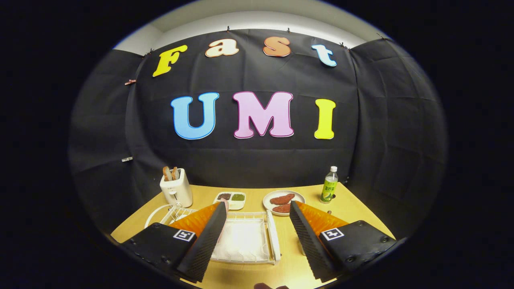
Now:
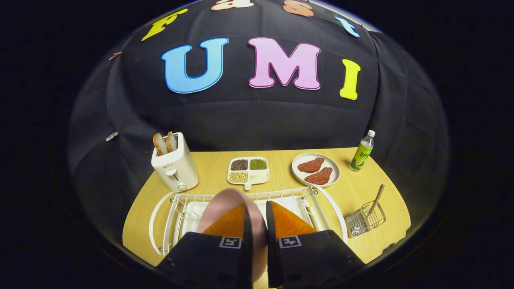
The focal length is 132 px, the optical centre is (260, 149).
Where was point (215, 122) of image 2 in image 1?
[209, 164]
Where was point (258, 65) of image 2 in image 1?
[240, 119]
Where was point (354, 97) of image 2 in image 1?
[330, 136]
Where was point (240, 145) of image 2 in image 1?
[228, 183]
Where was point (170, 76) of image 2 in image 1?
[177, 123]
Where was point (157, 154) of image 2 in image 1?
[164, 180]
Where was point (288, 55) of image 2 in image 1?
[264, 107]
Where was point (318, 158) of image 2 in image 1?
[289, 194]
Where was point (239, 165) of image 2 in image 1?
[223, 197]
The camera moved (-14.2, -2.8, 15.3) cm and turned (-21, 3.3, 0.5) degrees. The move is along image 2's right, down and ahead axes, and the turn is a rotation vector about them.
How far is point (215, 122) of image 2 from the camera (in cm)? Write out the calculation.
Same point in image 1: (209, 164)
Lens distortion: too large to triangulate
Estimated depth ≈ 57.5 cm
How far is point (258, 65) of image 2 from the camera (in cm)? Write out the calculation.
Same point in image 1: (240, 119)
Lens distortion: too large to triangulate
Estimated depth ≈ 44.8 cm
